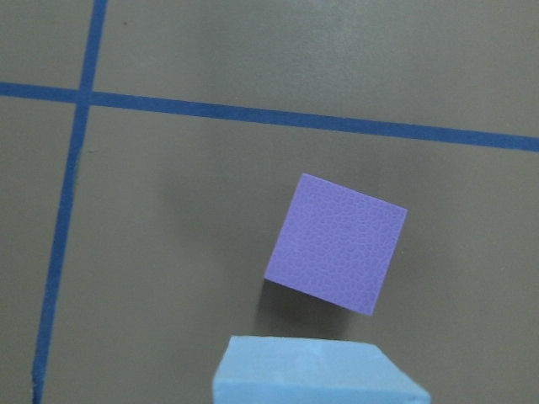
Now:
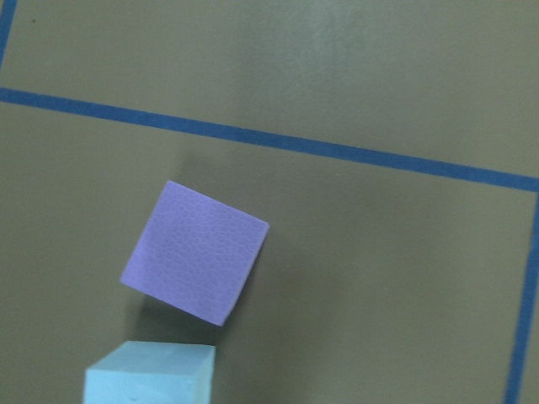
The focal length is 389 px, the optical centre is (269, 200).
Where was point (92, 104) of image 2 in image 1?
[192, 103]
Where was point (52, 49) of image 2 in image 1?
[147, 50]
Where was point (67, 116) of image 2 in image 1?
[169, 117]
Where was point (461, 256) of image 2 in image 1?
out of view
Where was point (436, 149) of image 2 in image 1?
out of view
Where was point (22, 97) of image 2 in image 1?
[121, 100]
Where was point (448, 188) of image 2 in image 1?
out of view
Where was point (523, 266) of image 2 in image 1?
out of view
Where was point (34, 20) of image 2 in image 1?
[124, 22]
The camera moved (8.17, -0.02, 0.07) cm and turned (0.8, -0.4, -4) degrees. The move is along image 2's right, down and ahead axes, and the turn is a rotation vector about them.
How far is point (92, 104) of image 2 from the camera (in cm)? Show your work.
Match in image 1: (192, 103)
Lens distortion: small
With the camera's turn undone = (192, 103) rotated by (-0.8, 0.4, 4) degrees = (202, 104)
Parallax in x = 202 - 92 = 110 px
Pixels from centre = 202 - 269 = -67 px
Depth = (focal length * move right - pixels from centre * move ahead) / parallax = (389 * 8.17 - (-67) * 0.07) / 110 = (3178.13 - (-4.69)) / 110 = 3182.82 / 110 = 28.9 cm
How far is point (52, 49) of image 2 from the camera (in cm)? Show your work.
Match in image 1: (147, 50)
Lens distortion: small
With the camera's turn undone = (147, 50) rotated by (-0.8, 0.4, 4) degrees = (161, 49)
Parallax in x = 161 - 52 = 109 px
Pixels from centre = 161 - 269 = -108 px
Depth = (focal length * move right - pixels from centre * move ahead) / parallax = (389 * 8.17 - (-108) * 0.07) / 109 = (3178.13 - (-7.56)) / 109 = 3185.69 / 109 = 29.2 cm
